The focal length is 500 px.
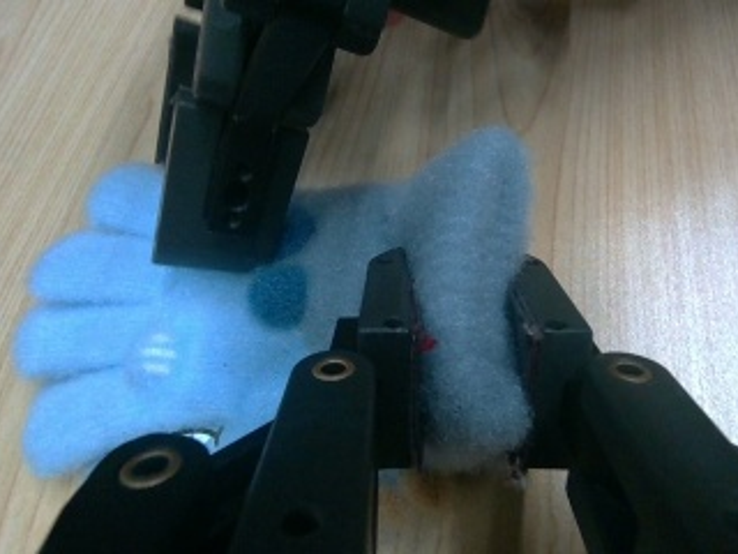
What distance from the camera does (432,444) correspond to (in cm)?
7.8

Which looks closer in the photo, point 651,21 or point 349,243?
point 349,243

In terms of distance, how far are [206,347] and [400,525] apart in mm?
53

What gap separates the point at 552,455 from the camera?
0.07 m

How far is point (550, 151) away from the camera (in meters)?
0.13

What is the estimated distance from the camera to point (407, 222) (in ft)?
0.30

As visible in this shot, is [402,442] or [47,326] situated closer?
[402,442]

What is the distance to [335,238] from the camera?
0.326ft

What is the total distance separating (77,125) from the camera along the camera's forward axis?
18.9cm

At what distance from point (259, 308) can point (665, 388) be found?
0.07 m

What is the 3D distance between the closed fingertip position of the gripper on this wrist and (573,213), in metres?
0.04

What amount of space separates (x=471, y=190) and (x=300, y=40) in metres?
0.04

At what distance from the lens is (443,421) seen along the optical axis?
7.4 centimetres

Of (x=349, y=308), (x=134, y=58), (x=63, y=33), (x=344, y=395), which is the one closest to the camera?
(x=344, y=395)

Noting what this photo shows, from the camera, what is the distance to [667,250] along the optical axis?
112 mm

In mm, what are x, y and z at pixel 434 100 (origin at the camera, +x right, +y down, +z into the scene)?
(20, -53, 150)

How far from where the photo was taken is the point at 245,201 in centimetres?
9.1

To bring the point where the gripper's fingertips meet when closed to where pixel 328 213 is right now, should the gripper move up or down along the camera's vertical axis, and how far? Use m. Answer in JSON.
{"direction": "up", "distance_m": 0.020}

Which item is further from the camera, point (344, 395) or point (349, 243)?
point (349, 243)

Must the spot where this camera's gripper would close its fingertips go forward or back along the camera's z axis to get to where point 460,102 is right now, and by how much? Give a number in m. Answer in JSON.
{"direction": "forward", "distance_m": 0.035}

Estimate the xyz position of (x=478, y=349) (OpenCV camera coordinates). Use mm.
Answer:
(17, 11, 76)

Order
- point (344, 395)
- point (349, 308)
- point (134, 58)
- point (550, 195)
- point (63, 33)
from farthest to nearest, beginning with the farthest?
point (63, 33) → point (134, 58) → point (550, 195) → point (349, 308) → point (344, 395)

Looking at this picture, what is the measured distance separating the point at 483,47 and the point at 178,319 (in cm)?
12.1

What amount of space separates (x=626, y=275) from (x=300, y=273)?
0.242 feet

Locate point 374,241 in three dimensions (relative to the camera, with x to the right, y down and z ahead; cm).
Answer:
(0.1, -0.7, 9.8)

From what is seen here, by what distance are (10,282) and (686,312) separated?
0.19m

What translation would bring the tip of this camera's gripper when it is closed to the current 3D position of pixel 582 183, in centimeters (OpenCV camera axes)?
(3.7, -3.2, 1.3)
